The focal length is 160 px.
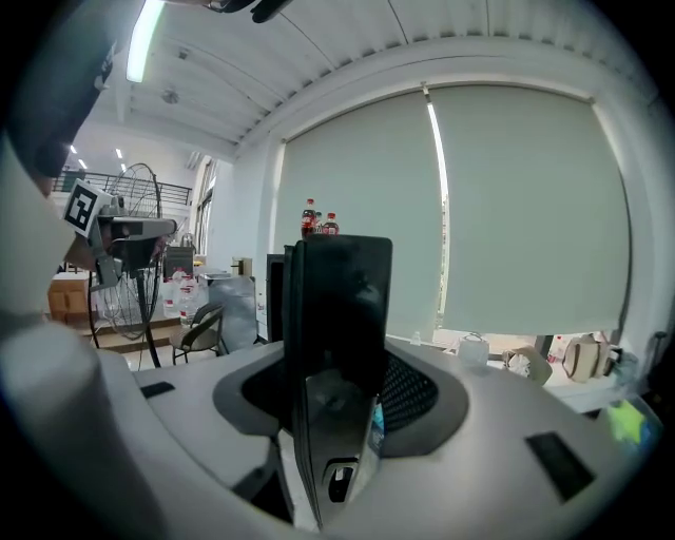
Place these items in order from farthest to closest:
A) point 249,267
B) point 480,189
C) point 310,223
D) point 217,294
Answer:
point 249,267, point 217,294, point 480,189, point 310,223

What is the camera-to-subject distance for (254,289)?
66.26 inches

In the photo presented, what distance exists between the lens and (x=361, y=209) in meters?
1.238

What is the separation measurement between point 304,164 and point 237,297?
1.636 metres

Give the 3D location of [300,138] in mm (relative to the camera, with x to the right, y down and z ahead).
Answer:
(-498, -1559, 1645)

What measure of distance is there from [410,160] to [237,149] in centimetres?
274.5

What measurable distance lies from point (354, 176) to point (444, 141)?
2.483 feet

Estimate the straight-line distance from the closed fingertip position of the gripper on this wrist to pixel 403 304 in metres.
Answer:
1.091

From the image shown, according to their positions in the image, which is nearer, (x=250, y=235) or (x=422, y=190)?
(x=422, y=190)

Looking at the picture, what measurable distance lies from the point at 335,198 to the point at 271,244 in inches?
38.53

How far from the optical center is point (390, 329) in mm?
1117

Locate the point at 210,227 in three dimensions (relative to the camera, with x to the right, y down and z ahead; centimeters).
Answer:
(-280.1, -80.2, 283.9)

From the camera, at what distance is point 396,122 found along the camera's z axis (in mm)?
1034

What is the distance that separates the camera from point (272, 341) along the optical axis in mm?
652

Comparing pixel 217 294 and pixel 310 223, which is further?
pixel 217 294

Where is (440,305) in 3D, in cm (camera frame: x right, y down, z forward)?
(65.9, 27.0, 93.4)

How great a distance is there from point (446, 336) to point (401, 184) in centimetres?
112.3

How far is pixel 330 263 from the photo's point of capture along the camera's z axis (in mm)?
75

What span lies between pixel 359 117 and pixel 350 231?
1.157 m

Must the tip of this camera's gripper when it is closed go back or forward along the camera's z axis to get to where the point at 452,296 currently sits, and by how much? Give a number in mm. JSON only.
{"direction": "forward", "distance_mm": 784}

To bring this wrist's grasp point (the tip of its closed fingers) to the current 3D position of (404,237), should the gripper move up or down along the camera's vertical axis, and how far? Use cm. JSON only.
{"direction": "up", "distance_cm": 23.9}

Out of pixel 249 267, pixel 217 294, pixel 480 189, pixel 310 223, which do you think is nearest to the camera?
pixel 310 223

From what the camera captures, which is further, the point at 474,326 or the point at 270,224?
the point at 270,224

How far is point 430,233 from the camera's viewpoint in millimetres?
967

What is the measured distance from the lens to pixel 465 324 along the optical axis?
840 mm

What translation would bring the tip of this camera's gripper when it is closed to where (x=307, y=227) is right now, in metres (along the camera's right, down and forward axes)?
(-0.130, -0.209, 0.544)

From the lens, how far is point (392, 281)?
3.651 ft
